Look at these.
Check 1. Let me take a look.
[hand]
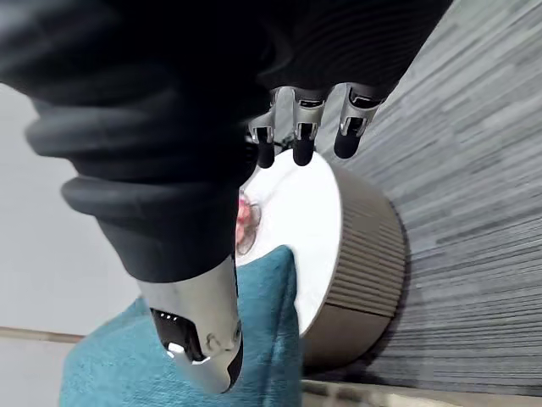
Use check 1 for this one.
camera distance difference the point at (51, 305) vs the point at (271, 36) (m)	0.656
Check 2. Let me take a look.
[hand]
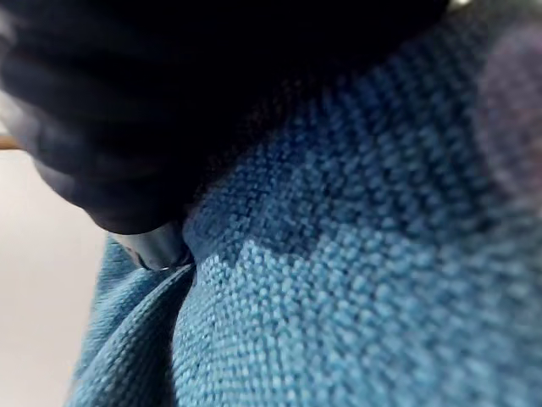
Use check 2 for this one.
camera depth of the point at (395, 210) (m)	0.044
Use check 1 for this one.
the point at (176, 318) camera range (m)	0.068
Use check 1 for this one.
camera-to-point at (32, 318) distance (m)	0.674
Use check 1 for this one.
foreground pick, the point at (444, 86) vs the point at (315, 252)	point at (315, 252)
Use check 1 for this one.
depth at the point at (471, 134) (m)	0.636
